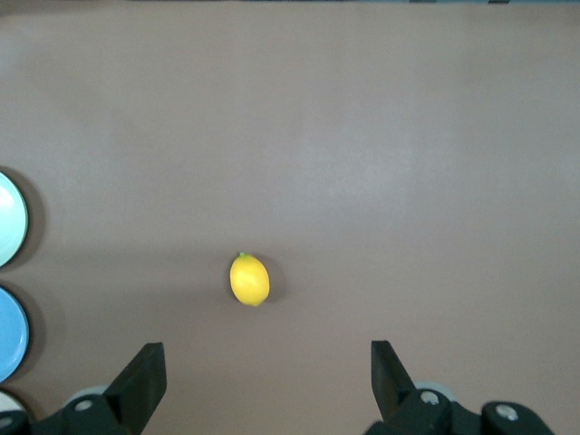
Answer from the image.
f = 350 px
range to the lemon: 23 inches
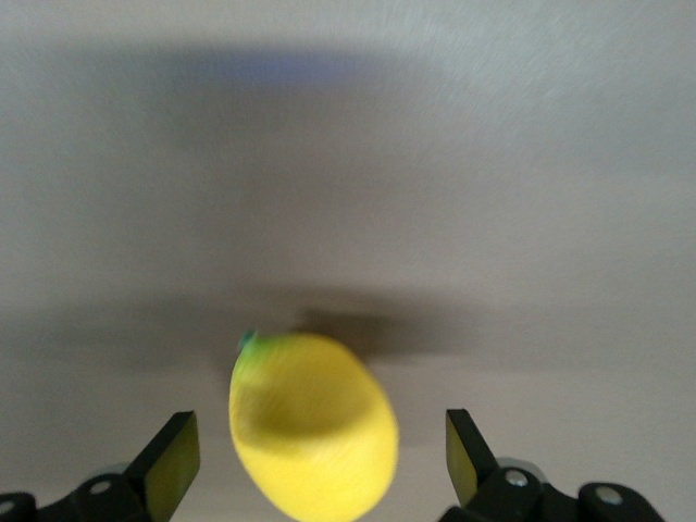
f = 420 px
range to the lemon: 6 inches
